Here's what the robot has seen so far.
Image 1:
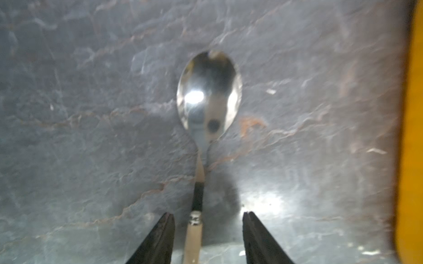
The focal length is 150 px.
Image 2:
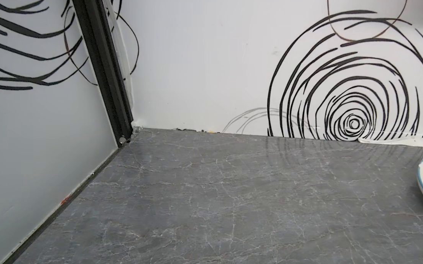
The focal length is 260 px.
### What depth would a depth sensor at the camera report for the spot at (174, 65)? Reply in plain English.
Approximately 503mm.

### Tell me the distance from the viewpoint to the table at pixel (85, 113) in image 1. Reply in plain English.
Looks like 91mm.

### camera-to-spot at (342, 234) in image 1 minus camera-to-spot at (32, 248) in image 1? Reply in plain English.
Something like 25mm.

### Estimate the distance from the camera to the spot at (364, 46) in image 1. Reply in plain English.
It's 110mm away.

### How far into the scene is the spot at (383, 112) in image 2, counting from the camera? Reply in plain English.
It's 430mm away.

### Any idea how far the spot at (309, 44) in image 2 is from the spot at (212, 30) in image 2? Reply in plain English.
It's about 161mm.

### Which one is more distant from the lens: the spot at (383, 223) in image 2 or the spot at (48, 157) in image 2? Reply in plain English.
The spot at (48, 157) in image 2, it's more distant.

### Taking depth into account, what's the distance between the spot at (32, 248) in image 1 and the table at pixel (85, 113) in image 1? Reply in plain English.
Somewhere around 87mm.

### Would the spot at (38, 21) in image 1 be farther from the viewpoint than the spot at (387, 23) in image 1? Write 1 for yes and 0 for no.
0

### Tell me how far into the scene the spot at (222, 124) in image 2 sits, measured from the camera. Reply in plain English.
About 515mm from the camera.

